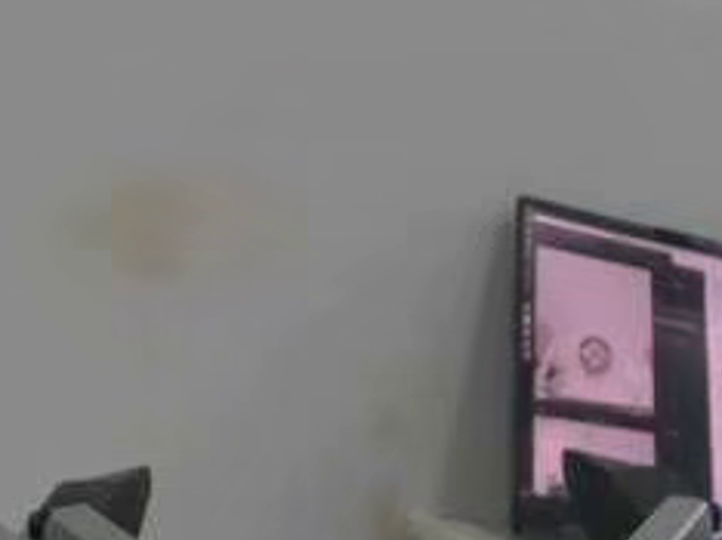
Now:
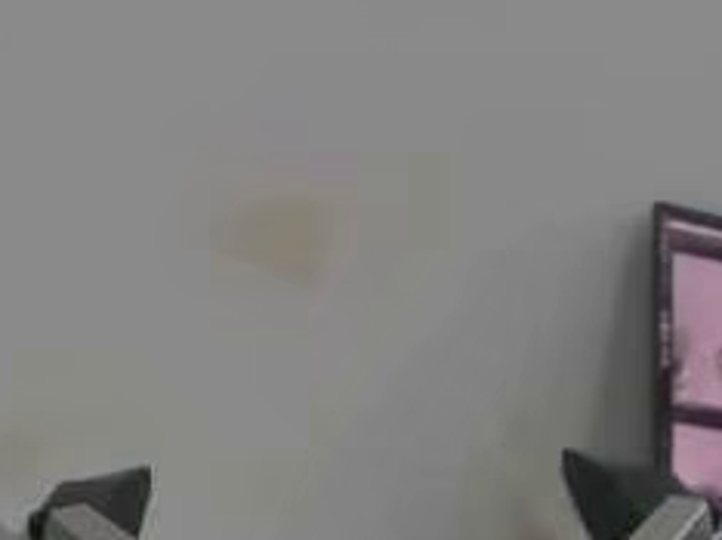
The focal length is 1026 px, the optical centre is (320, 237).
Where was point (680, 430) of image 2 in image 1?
[541, 424]
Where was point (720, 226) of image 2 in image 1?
[584, 221]
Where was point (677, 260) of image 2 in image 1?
[541, 254]
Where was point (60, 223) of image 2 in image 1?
out of view
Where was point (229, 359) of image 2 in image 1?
[85, 355]
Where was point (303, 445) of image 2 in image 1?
[163, 443]
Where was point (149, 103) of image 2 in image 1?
[0, 89]
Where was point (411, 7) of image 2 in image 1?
out of view
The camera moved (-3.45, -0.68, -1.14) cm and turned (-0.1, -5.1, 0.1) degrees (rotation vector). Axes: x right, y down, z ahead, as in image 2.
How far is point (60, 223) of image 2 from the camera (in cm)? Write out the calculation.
In image 1: out of view, so can't triangulate
Depth ~ 69.4 cm
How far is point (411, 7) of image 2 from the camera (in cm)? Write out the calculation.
In image 1: out of view, so can't triangulate
Depth ~ 75.8 cm
